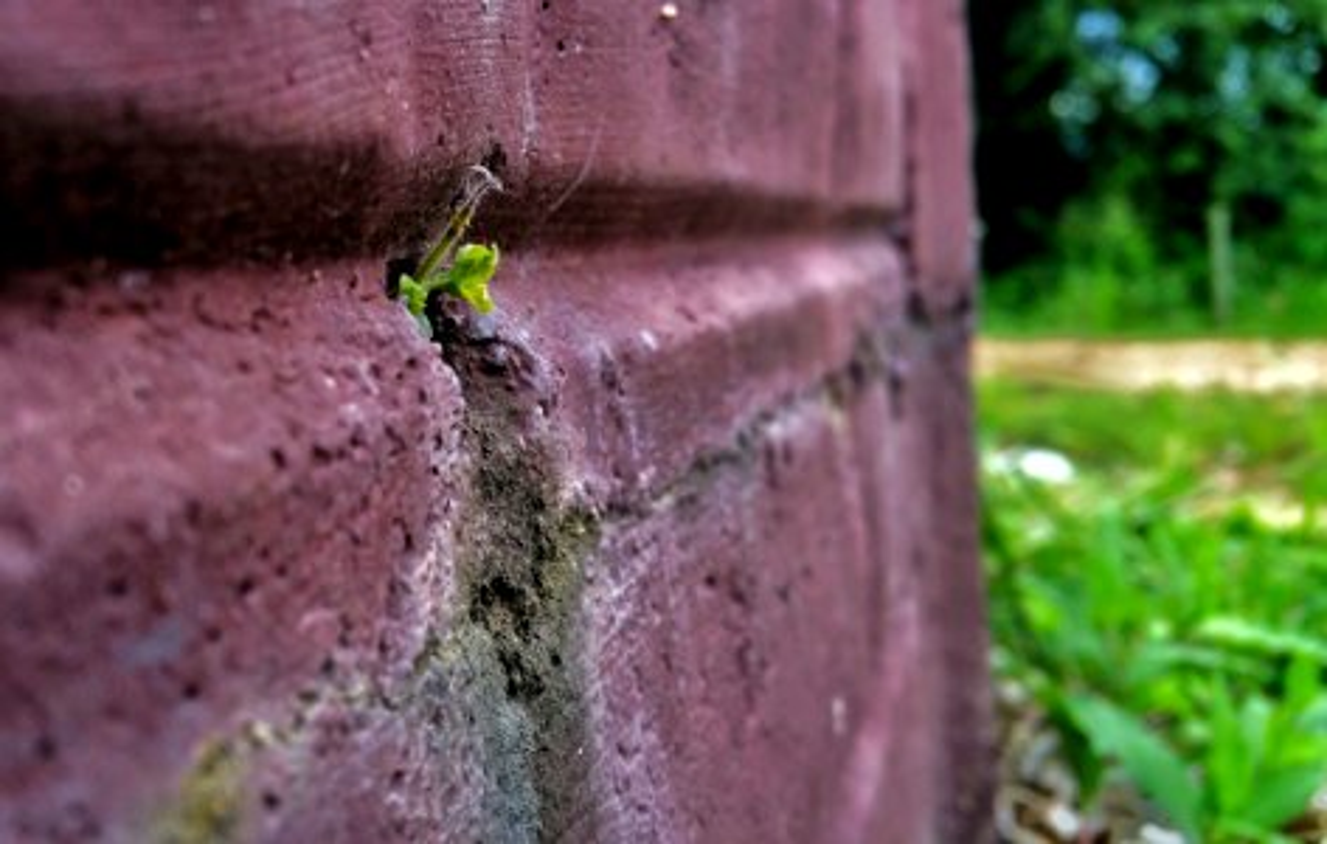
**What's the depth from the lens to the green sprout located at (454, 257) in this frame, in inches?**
17.9 in.

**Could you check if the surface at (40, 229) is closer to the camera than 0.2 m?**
No.

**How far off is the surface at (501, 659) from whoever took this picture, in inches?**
17.5 in.

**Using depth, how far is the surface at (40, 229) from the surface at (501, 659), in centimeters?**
12.6 cm.

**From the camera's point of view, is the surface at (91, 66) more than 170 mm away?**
Yes.

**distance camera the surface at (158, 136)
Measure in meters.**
0.351 m.

